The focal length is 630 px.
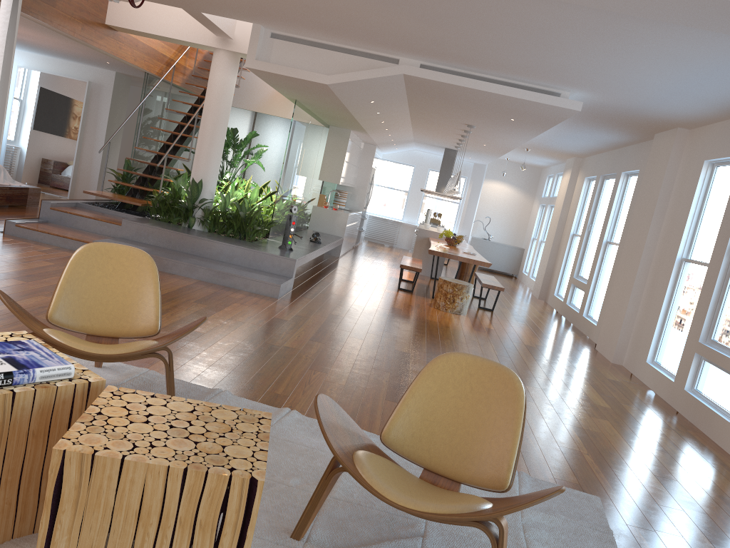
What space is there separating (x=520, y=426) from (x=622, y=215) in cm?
719

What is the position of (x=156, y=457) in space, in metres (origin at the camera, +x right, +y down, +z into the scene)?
(-0.56, 0.49, 1.69)

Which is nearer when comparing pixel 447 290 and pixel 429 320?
pixel 429 320

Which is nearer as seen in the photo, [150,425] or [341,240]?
[150,425]

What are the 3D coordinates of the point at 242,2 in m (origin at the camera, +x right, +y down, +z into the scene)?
(-1.11, -2.45, 5.70)

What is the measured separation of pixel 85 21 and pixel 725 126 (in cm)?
696

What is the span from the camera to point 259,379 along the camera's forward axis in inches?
159

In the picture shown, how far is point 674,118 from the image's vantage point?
648 cm

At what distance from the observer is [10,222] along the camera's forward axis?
684cm

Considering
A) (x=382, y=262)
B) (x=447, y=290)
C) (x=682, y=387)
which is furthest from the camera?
(x=382, y=262)

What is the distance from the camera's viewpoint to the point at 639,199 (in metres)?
7.59

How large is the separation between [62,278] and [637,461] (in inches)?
143

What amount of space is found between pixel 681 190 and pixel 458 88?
2628 millimetres

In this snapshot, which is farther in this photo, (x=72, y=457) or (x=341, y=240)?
(x=341, y=240)

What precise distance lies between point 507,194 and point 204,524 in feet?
48.2

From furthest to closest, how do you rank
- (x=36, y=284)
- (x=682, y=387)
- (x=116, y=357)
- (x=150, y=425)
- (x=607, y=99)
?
(x=607, y=99), (x=682, y=387), (x=36, y=284), (x=116, y=357), (x=150, y=425)

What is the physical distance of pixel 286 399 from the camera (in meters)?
3.79

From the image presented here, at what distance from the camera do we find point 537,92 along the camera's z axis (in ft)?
21.1

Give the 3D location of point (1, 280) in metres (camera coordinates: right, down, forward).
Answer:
(-2.87, 0.05, 4.99)

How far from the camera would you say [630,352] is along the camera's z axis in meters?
7.09

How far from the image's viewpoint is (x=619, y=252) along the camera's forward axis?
27.2ft

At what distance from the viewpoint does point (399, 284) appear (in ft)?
30.3

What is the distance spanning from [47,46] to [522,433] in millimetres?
9755
